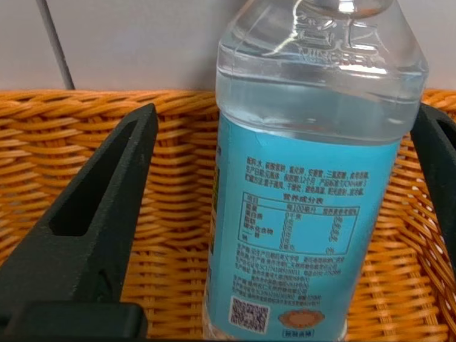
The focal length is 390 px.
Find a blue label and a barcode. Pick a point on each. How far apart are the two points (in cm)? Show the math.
Blue label: pixel (297, 188), depth ≈ 10.9 cm
Barcode: pixel (248, 315), depth ≈ 13.3 cm
Difference in the image plane ≈ 4.9 cm
Depth difference = 13.3 - 10.9 = 2.4 cm
Distance = √(difference in the image plane² + depth difference²) = √(4.9² + 2.4²) = 5.5 cm
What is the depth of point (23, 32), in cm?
14.7
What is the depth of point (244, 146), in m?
0.109
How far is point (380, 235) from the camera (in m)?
0.215
